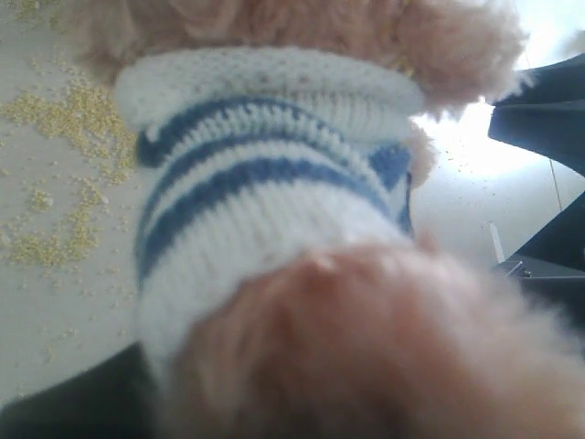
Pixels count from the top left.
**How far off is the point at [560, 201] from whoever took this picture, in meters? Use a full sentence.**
The camera is separated from the point at [560, 201] by 0.787 meters.

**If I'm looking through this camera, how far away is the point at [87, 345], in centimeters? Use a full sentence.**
In camera coordinates, the point at [87, 345] has a depth of 22.5 centimeters.

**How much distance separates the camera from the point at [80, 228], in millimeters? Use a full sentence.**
In camera coordinates, the point at [80, 228] has a depth of 230 millimeters.

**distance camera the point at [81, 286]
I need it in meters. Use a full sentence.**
From the viewpoint of this photo, the point at [81, 286] is 0.227 meters away.

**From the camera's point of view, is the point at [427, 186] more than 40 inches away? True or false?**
False.

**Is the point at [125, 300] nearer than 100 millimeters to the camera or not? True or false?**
False.

